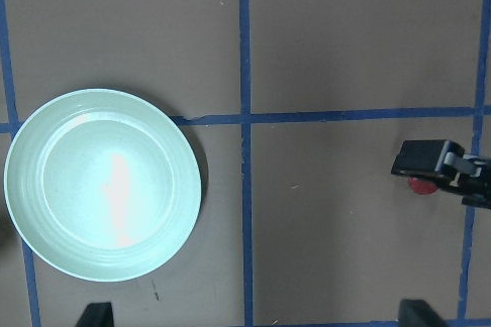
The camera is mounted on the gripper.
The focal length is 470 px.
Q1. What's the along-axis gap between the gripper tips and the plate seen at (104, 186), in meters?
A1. 0.333 meters

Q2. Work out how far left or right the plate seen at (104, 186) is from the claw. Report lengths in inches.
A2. left by 5.5 inches

